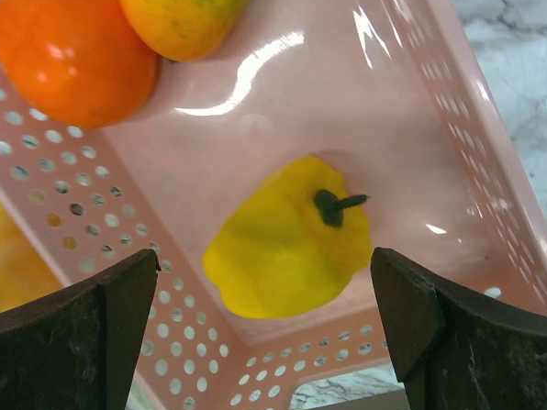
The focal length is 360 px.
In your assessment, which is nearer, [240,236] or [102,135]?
[240,236]

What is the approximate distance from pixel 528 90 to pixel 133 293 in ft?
0.646

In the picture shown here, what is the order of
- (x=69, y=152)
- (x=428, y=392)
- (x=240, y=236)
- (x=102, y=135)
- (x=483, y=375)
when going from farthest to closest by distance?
1. (x=102, y=135)
2. (x=69, y=152)
3. (x=240, y=236)
4. (x=428, y=392)
5. (x=483, y=375)

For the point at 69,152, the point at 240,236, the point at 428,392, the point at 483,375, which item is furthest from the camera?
the point at 69,152

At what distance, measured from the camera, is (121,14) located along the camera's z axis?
0.175m

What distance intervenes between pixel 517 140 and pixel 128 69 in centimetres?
20.0

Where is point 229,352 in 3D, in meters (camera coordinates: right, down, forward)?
(-0.032, 0.109, 0.264)

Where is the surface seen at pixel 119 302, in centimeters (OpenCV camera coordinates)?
(-4.8, 3.0, 11.2)

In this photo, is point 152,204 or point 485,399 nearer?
point 485,399

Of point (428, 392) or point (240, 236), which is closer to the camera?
point (428, 392)

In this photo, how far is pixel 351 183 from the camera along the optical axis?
0.211 m

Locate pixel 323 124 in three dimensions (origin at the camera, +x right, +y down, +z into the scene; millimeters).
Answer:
(28, -46, 205)

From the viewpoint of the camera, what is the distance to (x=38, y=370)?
2.92 inches

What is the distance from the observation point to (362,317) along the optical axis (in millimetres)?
236

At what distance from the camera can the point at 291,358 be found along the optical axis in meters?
0.238

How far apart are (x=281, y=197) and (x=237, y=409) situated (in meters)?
0.142

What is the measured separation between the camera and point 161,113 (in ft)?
0.766

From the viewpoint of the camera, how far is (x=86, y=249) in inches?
8.11

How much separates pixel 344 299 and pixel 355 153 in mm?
99

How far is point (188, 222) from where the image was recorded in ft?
0.843

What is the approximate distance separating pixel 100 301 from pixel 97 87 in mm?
123

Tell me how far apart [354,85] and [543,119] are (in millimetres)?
94

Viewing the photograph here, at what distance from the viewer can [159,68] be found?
0.729 feet
